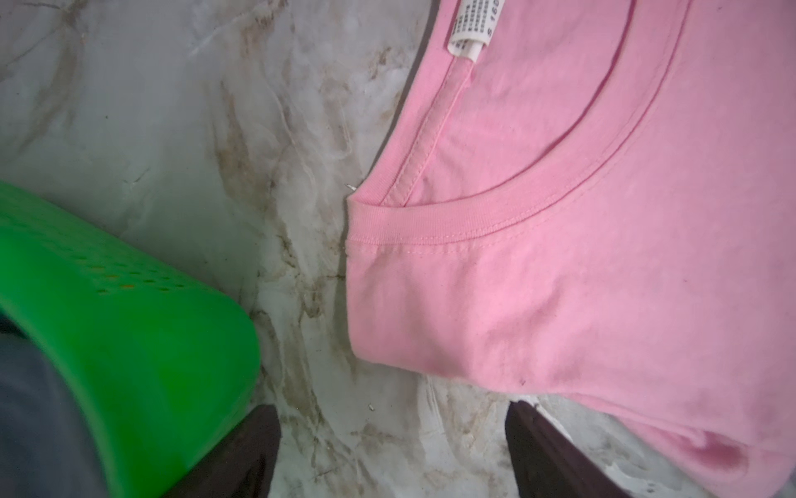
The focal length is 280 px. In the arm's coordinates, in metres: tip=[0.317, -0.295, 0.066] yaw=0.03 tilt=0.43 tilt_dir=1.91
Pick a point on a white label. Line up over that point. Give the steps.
White label: at (471, 40)
Going straight down, the gripper lands at: (406, 358)
Offset right in the image ≈ 0.028 m
Offset up in the image ≈ 0.136 m
Image right, in the arm's axes = (cos(yaw), sin(yaw)) = (cos(0.03), sin(0.03)) = (1.000, 0.030)
Image up, in the arm's axes = (-sin(yaw), cos(yaw)) = (-0.030, 1.000)
Move = offset right * image right + offset up * image up = 0.028 * (1.000, 0.030) + 0.136 * (-0.030, 1.000) = (0.024, 0.137) m
New position = tip + move = (0.317, -0.295) + (0.024, 0.137) = (0.341, -0.158) m
Length of the move = sqrt(0.024^2 + 0.137^2) = 0.139 m
Lined up before the move (within 0.02 m)? 0.139 >= 0.02, so no
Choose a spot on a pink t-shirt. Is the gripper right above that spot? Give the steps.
Pink t-shirt: at (570, 247)
Going straight down, the gripper lands at: (406, 358)
Offset right in the image ≈ 0.072 m
Offset up in the image ≈ 0.052 m
Image right, in the arm's axes = (cos(yaw), sin(yaw)) = (cos(0.03), sin(0.03)) = (1.000, 0.030)
Image up, in the arm's axes = (-sin(yaw), cos(yaw)) = (-0.030, 1.000)
Move = offset right * image right + offset up * image up = 0.072 * (1.000, 0.030) + 0.052 * (-0.030, 1.000) = (0.070, 0.054) m
New position = tip + move = (0.317, -0.295) + (0.070, 0.054) = (0.387, -0.241) m
Length of the move = sqrt(0.070^2 + 0.054^2) = 0.088 m
Lined up (within 0.02 m)? 0.088 >= 0.02, so no
